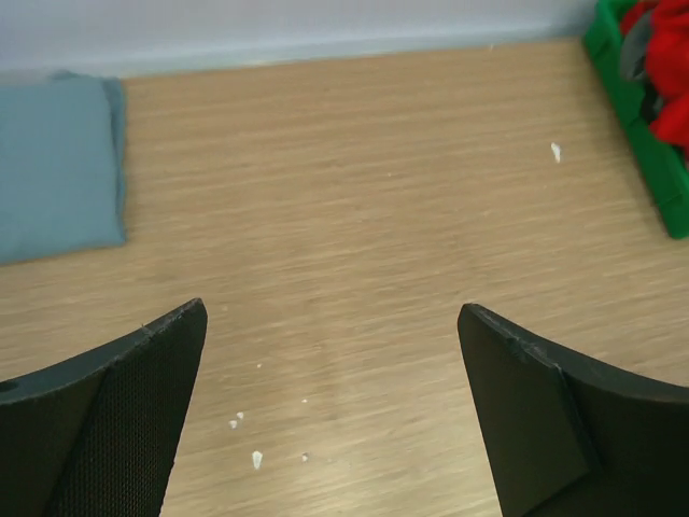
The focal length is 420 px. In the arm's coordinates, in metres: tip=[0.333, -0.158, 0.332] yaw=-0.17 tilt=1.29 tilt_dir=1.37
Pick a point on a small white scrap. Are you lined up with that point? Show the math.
Small white scrap: pixel (256, 457)
Spot straight below the gripper: (304, 398)
Gap right in the picture: about -0.045 m
Gap up in the picture: about -0.055 m
Picture right, in the arm's axes = (cos(yaw), sin(yaw)) = (cos(-0.17), sin(-0.17)) = (0.986, -0.169)
Picture up, in the arm's axes = (-sin(yaw), cos(yaw)) = (0.169, 0.986)
Move = gap right * picture right + gap up * picture up = -0.045 * (0.986, -0.169) + (-0.055) * (0.169, 0.986) = (-0.054, -0.047) m
Goal = tip + move = (0.333, -0.158) + (-0.054, -0.047) = (0.279, -0.205) m
Length of the move = sqrt((-0.054)^2 + (-0.047)^2) = 0.072 m
Lined up (within 0.02 m)? 0.072 >= 0.02, so no
